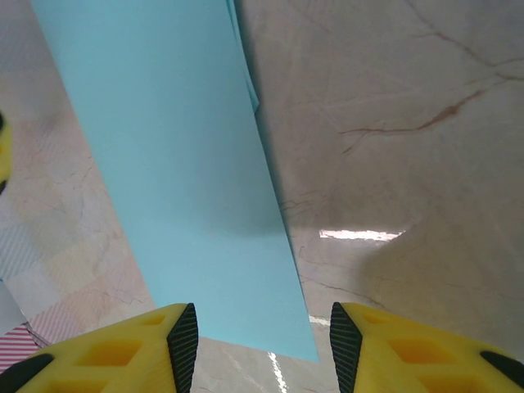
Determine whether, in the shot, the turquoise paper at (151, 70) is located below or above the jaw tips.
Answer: Above.
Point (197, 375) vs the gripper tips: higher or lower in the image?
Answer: Lower.
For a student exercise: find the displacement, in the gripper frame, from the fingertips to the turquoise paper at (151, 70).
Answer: Left: 39 mm; up: 63 mm; forward: 51 mm.
